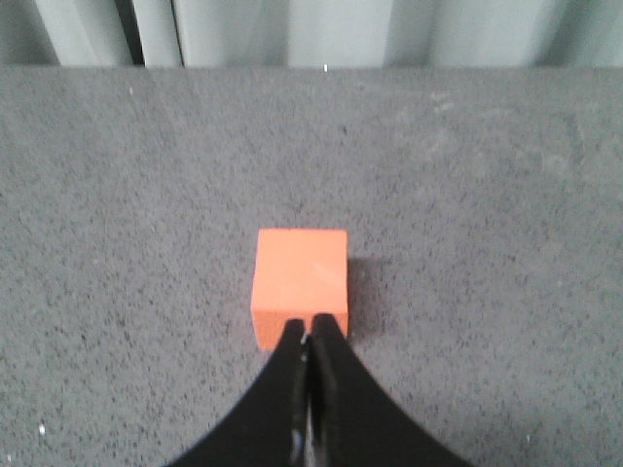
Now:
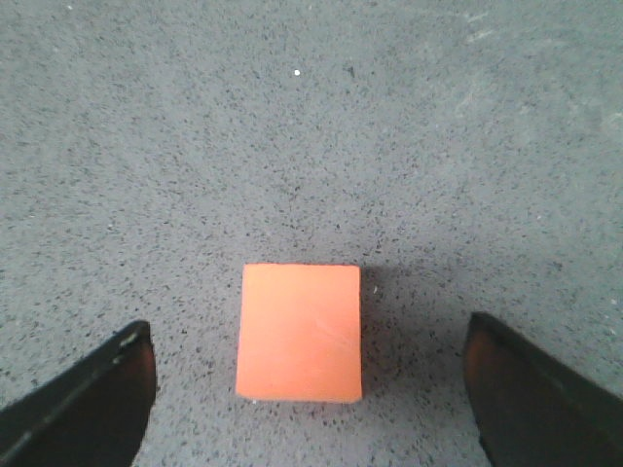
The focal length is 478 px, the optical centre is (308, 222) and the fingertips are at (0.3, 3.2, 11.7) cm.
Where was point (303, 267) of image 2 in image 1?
[304, 232]
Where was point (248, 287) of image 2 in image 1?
[262, 244]
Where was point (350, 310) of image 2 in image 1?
[339, 258]
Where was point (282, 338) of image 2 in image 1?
[287, 275]
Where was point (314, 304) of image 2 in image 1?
[312, 254]
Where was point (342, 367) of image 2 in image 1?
[332, 293]
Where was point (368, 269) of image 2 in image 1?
[357, 260]
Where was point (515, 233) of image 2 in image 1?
[476, 236]
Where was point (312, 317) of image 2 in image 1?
[310, 262]
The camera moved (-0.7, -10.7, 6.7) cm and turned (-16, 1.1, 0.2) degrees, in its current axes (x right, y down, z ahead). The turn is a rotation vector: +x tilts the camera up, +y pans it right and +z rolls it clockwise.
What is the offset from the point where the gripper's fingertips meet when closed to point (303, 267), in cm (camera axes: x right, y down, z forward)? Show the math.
In image 1: (304, 232)
Lens distortion: small
Without the rotation = (304, 232) rotated by (16, -1.1, -0.2) degrees = (294, 96)
Shift in y = 96 - 267 = -171 px
Pixels from centre = 96 - 222 = -126 px
Depth = (focal length · move down - pixels from centre · move ahead) / shift = (478 · (-10.7) - (-126) · 6.7) / (-171) = (-5114.6 - (-844.2)) / (-171) = -4270.4 / (-171) = 25.0 cm
Right of the camera = (x - centre x) · depth / focal length = (303 - 308) · 25.0 / 478 = -0.3 cm
Down from the camera = (y - centre y) · depth / focal length = (267 - 222) · 25.0 / 478 = 2.4 cm
Offset = (right, down, depth) - fingertips = (-0.3, 2.4, 25.0) - (0.3, 3.2, 11.7) = (-0.6, -0.8, 13.3) cm
If I closed now, would that point be between the fingertips? no
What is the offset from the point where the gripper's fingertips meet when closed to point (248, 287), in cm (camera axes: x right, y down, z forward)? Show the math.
In image 1: (262, 244)
Lens distortion: small
Without the rotation = (262, 244) rotated by (16, -1.1, -0.2) degrees = (251, 109)
Shift in y = 109 - 287 = -178 px
Pixels from centre = 109 - 222 = -113 px
Depth = (focal length · move down - pixels from centre · move ahead) / shift = (478 · (-10.7) - (-113) · 6.7) / (-178) = (-5114.6 - (-757.1)) / (-178) = -4357.5 / (-178) = 24.5 cm
Right of the camera = (x - centre x) · depth / focal length = (248 - 308) · 24.5 / 478 = -3.1 cm
Down from the camera = (y - centre y) · depth / focal length = (287 - 222) · 24.5 / 478 = 3.3 cm
Offset = (right, down, depth) - fingertips = (-3.1, 3.3, 24.5) - (0.3, 3.2, 11.7) = (-3.4, 0.1, 12.8) cm
If I closed now, would that point be between the fingertips? no
